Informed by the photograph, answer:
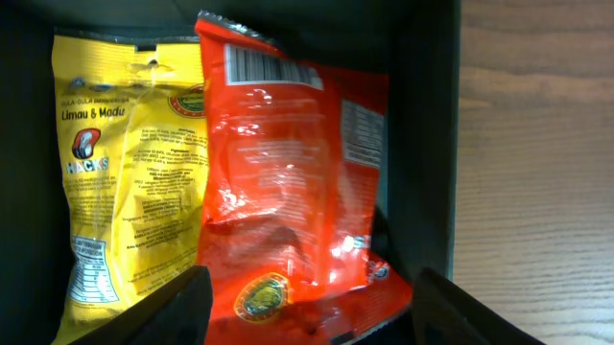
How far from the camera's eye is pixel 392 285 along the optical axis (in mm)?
166

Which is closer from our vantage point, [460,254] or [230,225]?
[230,225]

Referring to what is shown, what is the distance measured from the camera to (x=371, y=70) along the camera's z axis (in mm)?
189

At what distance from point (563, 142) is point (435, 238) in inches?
5.97

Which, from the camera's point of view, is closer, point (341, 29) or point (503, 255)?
point (341, 29)

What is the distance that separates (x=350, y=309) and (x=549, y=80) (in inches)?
7.69

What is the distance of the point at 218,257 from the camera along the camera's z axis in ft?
0.462

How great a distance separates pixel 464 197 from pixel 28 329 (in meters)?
0.255

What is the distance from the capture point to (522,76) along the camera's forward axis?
20.2 cm

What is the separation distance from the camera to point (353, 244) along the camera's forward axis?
155 millimetres

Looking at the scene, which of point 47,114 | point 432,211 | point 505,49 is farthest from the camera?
point 505,49

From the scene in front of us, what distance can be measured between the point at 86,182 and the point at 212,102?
7.7 cm

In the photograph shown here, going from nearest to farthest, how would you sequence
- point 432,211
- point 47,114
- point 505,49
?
point 432,211
point 47,114
point 505,49

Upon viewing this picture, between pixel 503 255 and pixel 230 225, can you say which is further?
pixel 503 255

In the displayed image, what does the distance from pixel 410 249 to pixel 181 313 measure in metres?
0.118

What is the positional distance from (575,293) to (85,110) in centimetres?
33.3

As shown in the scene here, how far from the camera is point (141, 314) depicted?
64mm

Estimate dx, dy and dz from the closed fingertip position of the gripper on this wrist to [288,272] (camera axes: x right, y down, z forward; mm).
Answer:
(-9, 14, 52)

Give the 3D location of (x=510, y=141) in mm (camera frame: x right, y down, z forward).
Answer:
(134, -21, 206)

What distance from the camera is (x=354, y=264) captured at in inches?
6.21

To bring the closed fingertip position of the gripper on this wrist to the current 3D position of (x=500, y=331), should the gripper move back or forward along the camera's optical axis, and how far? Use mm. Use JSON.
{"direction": "back", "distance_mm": 37}

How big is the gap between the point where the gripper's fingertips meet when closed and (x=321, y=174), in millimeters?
61

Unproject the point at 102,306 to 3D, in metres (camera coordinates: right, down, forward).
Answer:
(-0.105, 0.067, 0.156)

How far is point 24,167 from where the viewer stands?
0.147m

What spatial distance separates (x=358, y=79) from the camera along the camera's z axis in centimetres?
16.5

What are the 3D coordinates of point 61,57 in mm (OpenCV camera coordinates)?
(-128, -59, 159)

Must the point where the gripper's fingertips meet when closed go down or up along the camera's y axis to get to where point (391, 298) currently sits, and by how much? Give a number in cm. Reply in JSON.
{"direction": "down", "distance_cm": 3.2}
